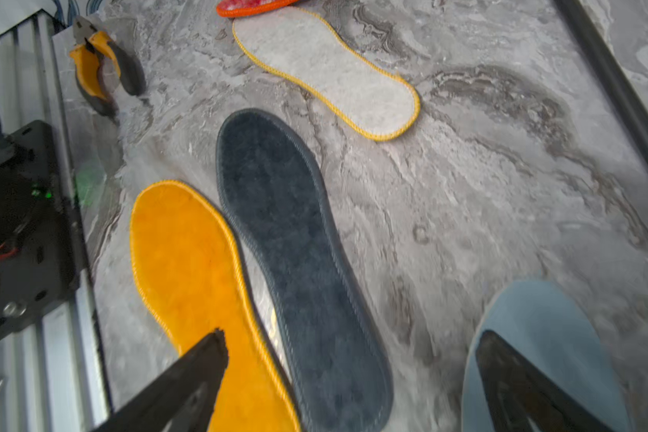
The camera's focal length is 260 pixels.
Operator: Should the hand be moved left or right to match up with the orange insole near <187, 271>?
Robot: left
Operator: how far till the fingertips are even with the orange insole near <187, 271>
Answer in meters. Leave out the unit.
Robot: 0.091
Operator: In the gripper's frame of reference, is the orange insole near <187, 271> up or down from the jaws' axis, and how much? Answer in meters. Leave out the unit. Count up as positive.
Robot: -0.046
